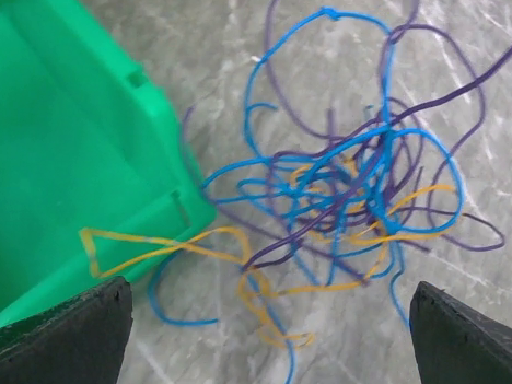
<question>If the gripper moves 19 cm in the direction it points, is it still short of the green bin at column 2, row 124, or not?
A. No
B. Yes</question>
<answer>A</answer>
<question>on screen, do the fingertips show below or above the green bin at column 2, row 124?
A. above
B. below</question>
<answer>B</answer>
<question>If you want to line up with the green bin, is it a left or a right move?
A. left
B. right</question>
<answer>A</answer>
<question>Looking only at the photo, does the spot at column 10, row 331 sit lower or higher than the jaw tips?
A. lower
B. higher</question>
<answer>A</answer>
